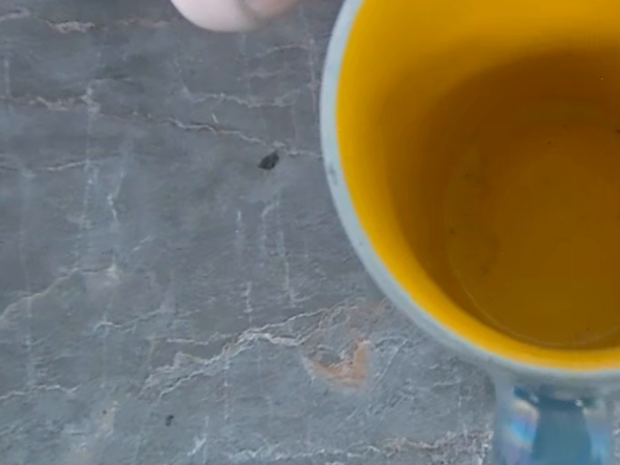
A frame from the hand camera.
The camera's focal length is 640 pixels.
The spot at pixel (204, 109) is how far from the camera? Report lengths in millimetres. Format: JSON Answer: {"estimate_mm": 238}
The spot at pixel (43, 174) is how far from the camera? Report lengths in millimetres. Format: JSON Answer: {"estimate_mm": 250}
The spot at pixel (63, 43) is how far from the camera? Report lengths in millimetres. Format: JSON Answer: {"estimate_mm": 258}
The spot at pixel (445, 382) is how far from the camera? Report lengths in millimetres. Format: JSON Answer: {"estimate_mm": 200}
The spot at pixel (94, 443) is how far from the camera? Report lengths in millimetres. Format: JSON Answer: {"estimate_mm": 229}
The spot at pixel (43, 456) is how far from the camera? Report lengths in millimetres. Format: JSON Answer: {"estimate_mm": 233}
